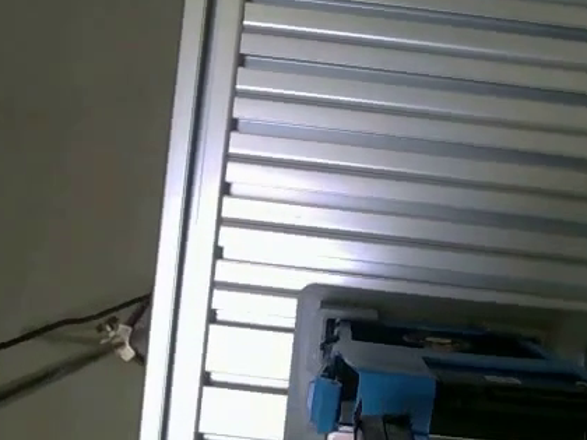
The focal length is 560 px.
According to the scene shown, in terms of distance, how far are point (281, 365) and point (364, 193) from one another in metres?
0.121

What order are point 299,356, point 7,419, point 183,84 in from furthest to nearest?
point 7,419
point 183,84
point 299,356

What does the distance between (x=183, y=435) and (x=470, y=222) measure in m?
0.227

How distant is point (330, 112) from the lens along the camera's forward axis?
0.360 m

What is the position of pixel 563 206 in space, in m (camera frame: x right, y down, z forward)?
(0.171, -0.009, 0.340)

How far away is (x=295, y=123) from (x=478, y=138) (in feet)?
0.383

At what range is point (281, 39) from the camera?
1.207 feet

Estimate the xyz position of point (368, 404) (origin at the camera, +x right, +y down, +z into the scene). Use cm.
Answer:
(2.5, 6.2, 17.9)

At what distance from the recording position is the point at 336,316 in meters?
0.325

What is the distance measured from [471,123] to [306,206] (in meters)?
0.117

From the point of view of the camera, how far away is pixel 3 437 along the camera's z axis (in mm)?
1191

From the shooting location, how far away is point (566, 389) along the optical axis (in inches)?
7.47

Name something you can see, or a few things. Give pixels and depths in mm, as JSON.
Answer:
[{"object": "disk", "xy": [492, 396], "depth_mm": 185}]

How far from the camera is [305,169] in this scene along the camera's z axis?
35.7 centimetres

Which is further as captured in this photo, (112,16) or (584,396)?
(112,16)

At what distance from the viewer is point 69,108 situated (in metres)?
1.234

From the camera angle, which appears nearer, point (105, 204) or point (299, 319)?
point (299, 319)

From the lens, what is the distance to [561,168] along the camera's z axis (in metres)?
0.342
